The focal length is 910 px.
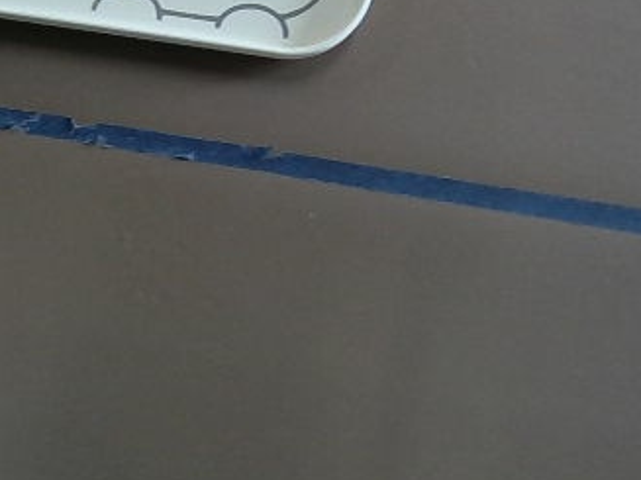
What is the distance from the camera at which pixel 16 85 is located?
374 mm

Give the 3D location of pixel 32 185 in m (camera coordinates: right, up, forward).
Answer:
(-0.120, 0.022, 0.369)

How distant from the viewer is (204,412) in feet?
1.176

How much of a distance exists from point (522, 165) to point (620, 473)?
0.393ft

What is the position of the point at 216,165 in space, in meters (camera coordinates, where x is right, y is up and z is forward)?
(-0.043, 0.031, 0.370)

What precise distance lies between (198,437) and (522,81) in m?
0.193

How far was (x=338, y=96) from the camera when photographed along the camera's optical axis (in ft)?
1.228

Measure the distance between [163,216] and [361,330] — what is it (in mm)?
91

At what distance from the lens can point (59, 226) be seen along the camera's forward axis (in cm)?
36.7

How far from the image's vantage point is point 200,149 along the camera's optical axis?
37.1 centimetres

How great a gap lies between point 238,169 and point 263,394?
0.090 metres

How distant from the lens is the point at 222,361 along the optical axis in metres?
0.361

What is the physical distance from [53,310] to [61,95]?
0.091 meters

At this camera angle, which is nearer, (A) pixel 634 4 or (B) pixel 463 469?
(B) pixel 463 469

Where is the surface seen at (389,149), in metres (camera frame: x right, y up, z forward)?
(0.028, 0.037, 0.372)

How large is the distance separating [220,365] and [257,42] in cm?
13.4

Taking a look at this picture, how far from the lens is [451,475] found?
35.7 centimetres

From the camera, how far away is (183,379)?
36.0cm

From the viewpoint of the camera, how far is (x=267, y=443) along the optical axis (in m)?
0.357
